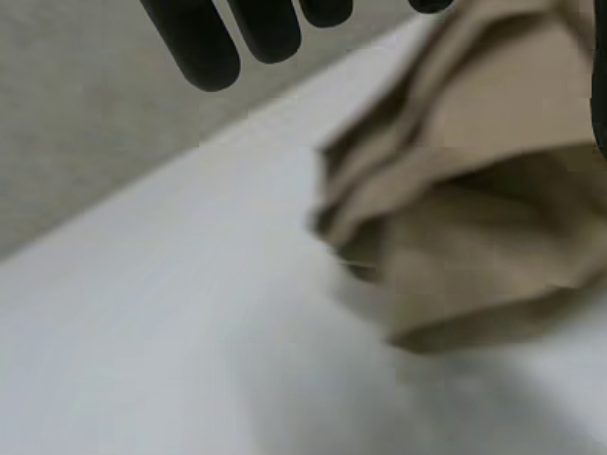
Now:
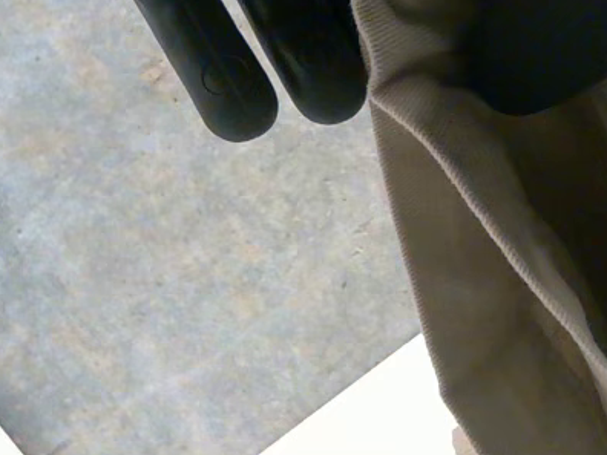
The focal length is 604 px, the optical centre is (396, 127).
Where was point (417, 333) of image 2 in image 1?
[185, 151]
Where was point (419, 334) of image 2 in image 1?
[186, 152]
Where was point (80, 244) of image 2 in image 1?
out of view
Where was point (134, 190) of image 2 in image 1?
out of view
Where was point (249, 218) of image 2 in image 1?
out of view
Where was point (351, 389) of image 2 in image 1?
[106, 202]
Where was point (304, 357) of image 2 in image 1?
[52, 167]
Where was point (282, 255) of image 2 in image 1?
[28, 52]
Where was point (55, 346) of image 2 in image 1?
out of view
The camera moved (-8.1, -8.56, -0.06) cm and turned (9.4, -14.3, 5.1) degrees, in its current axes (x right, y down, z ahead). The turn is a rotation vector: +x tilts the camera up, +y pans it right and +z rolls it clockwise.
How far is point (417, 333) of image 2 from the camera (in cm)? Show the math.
Same point in image 1: (185, 151)
Lens distortion: small
Corrected for the turn = (185, 151) rotated by (-9.4, 14.3, -5.1) degrees = (348, 260)
Parallax in y = 260 - 333 = -73 px
Pixels from centre = 260 - 127 = 133 px
Depth = (focal length × move down - pixels from centre × move ahead) / parallax = (604 × (-8.56) - 133 × (-0.06)) / (-73) = (-5170.24 - (-7.98)) / (-73) = -5162.26 / (-73) = 70.7 cm
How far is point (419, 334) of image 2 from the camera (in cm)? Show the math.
Same point in image 1: (186, 152)
Lens distortion: small
Corrected for the turn = (186, 152) rotated by (-9.4, 14.3, -5.1) degrees = (349, 261)
Parallax in y = 261 - 334 = -73 px
Pixels from centre = 261 - 127 = 134 px
Depth = (focal length × move down - pixels from centre × move ahead) / parallax = (604 × (-8.56) - 134 × (-0.06)) / (-73) = (-5170.24 - (-8.04)) / (-73) = -5162.2 / (-73) = 70.7 cm
